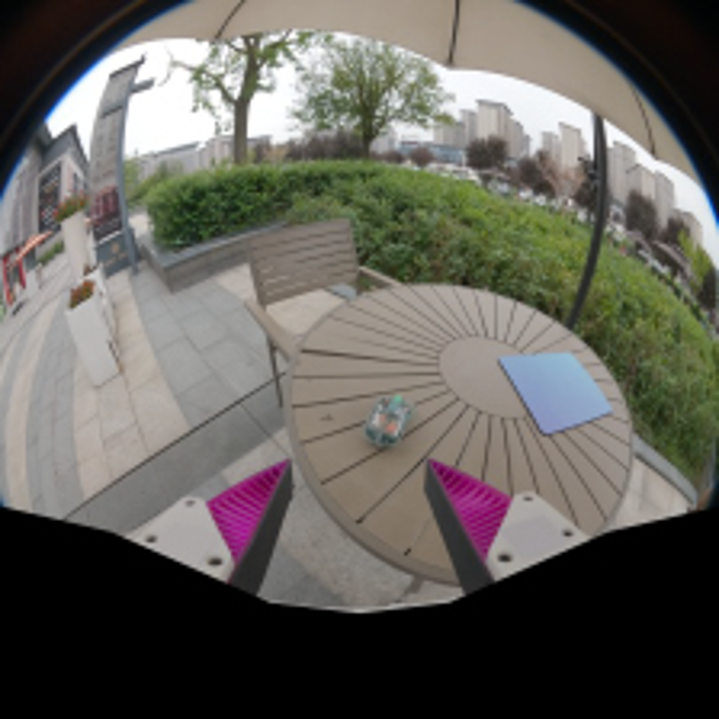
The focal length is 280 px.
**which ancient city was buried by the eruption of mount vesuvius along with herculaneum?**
pompeii

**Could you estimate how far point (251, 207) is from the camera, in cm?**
288.0

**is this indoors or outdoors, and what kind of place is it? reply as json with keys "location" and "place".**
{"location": "outdoors", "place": "paved patio seating area beside a hedge"}

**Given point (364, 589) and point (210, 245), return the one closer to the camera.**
point (364, 589)

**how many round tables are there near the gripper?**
there's one round table near the gripper.

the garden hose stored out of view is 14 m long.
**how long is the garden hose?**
the garden hose is 14 m long.

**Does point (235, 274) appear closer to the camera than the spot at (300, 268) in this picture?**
no

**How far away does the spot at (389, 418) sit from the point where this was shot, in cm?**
40.8

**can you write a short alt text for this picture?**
a fisheye view of a gripper with pink inner pads reaching toward a round slatted table on a patio, with a green hedge and tall buildings behind.

